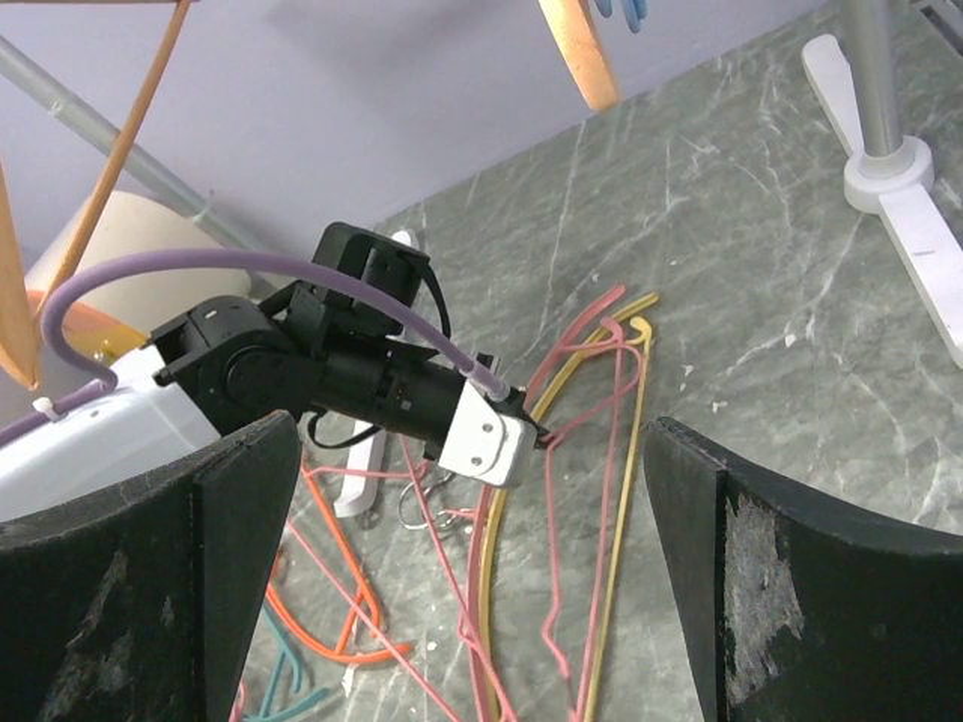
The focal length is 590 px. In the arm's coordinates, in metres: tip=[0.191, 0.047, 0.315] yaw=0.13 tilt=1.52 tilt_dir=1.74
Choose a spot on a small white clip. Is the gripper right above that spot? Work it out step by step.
Small white clip: at (51, 412)
Spot straight below the gripper: (750, 633)
Gap right in the picture ≈ -0.274 m
Gap up in the picture ≈ 0.083 m
Picture right, in the arm's axes = (cos(yaw), sin(yaw)) = (cos(0.13), sin(0.13)) = (0.992, 0.130)
Picture up, in the arm's axes = (-sin(yaw), cos(yaw)) = (-0.130, 0.992)
Move = gap right × picture right + gap up × picture up = -0.274 × (0.992, 0.130) + 0.083 × (-0.130, 0.992) = (-0.283, 0.047) m
Goal = tip + move = (0.191, 0.047) + (-0.283, 0.047) = (-0.092, 0.094) m
Distance to move = √((-0.283)² + 0.047²) = 0.287 m
Lined up (within 0.02 m)? 0.287 ≥ 0.02, so no
